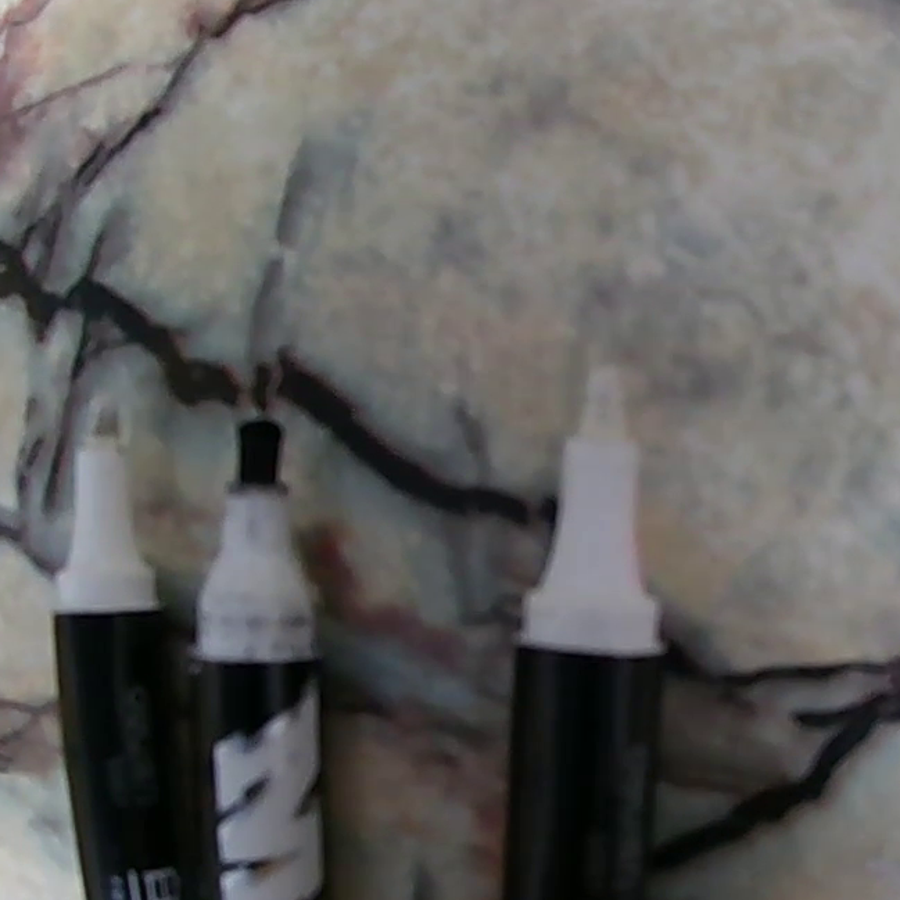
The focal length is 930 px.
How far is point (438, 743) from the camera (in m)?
0.10
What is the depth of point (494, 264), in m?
0.10
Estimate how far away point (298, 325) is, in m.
0.10
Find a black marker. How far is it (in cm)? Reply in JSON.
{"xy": [591, 633], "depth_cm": 8.4}
